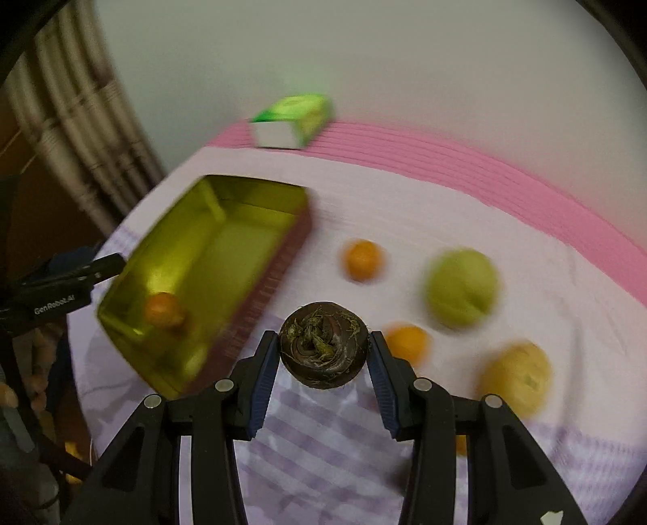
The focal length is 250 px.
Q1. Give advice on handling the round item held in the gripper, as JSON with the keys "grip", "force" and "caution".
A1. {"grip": "hold it from opposite sides near its middle", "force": "gentle but firm", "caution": "its rounded shape could slip or roll, so lower it before letting go"}

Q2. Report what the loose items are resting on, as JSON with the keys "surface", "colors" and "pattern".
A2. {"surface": "table covered with a cloth", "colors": ["white", "pink", "purple"], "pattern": "partly checked, with a pink band along the far edge"}

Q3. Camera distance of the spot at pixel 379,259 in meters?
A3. 0.224 meters

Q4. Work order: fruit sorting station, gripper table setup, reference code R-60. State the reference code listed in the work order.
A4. R-60

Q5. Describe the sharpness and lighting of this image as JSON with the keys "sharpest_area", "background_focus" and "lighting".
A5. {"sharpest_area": "the item held between the gripper jaws", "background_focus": "soft and slightly blurred", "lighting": "moderate, with darker corners"}

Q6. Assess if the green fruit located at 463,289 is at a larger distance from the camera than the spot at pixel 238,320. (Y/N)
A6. N

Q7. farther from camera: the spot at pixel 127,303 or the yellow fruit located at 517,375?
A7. the spot at pixel 127,303

